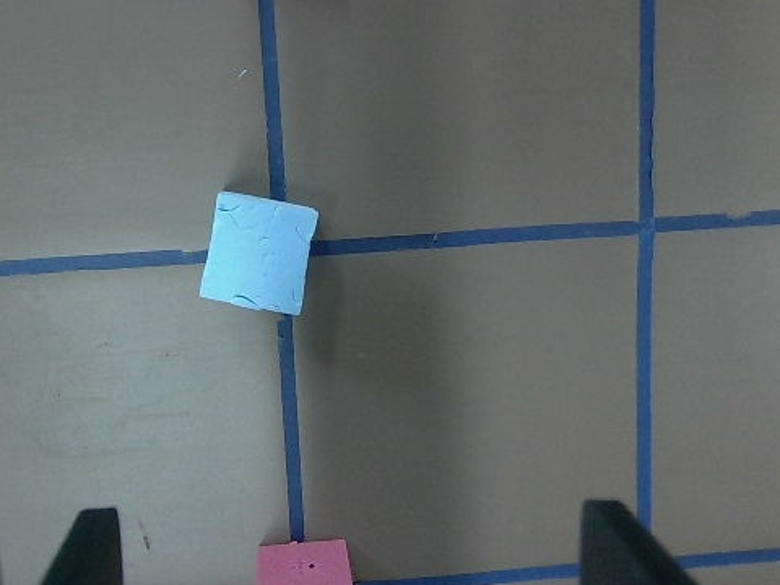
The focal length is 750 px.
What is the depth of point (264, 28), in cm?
47.2
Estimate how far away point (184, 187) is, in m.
0.48
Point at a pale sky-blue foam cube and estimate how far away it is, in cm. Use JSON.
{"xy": [255, 267], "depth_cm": 42.9}
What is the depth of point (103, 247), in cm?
48.6
